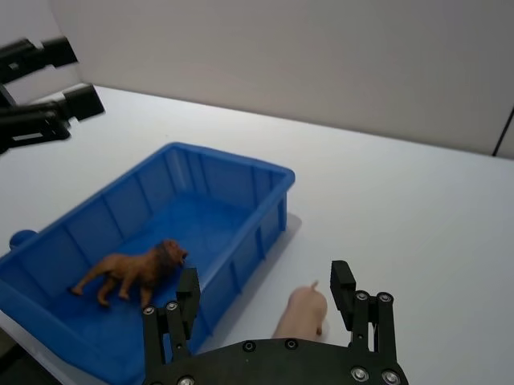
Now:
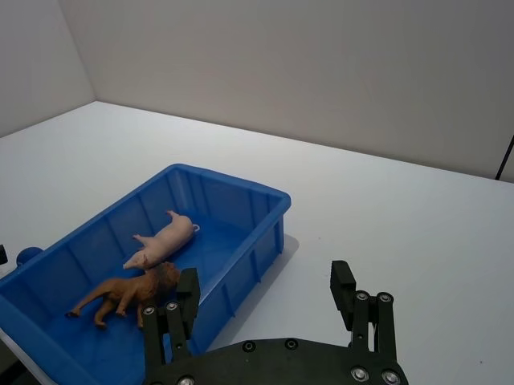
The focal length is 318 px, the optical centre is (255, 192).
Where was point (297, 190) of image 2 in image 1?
[297, 169]
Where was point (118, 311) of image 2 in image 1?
[120, 294]
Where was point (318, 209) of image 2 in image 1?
[319, 188]
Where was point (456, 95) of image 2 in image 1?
[457, 72]
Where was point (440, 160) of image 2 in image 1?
[439, 138]
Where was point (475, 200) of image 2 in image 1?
[474, 177]
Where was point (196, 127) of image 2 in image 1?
[190, 108]
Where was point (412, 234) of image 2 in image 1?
[414, 210]
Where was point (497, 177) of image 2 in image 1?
[494, 153]
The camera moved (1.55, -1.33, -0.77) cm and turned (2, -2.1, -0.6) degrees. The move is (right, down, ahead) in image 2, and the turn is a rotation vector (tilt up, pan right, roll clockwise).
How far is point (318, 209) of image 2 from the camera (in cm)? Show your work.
Match in image 1: (319, 188)
Lens distortion: small
Corrected for the turn = (319, 188) rotated by (-2, 2.1, 0.6) degrees = (331, 200)
Shift in x = 331 - 318 = 13 px
Pixels from centre = 331 - 255 = 76 px
Depth = (focal length * move right - pixels from centre * move ahead) / shift = (318 * 1.55 - 76 * (-0.77)) / 13 = (492.9 - (-58.52)) / 13 = 551.42 / 13 = 42.4 cm
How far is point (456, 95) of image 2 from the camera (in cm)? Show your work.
Match in image 1: (457, 72)
Lens distortion: small
Corrected for the turn = (457, 72) rotated by (-2, 2.1, 0.6) degrees = (472, 84)
Shift in x = 472 - 456 = 16 px
Pixels from centre = 472 - 255 = 217 px
Depth = (focal length * move right - pixels from centre * move ahead) / shift = (318 * 1.55 - 217 * (-0.77)) / 16 = (492.9 - (-167.09)) / 16 = 659.99 / 16 = 41.2 cm
